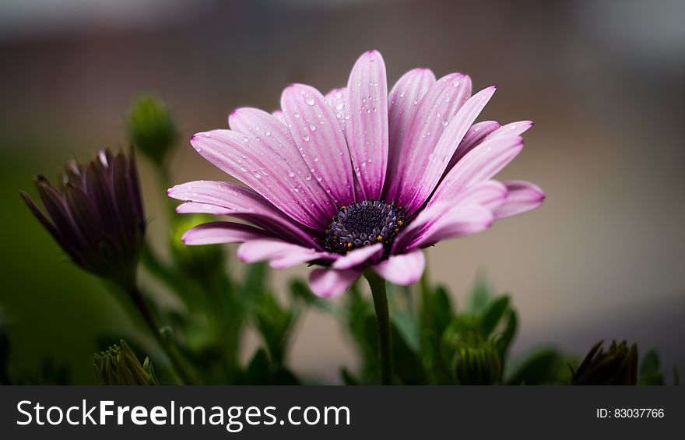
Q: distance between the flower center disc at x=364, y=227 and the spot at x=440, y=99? Just about 2.6 cm.
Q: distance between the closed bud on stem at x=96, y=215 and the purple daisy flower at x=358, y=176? Straight line: 4.5 cm.
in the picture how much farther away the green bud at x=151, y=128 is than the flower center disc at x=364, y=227 About 5.5 cm.
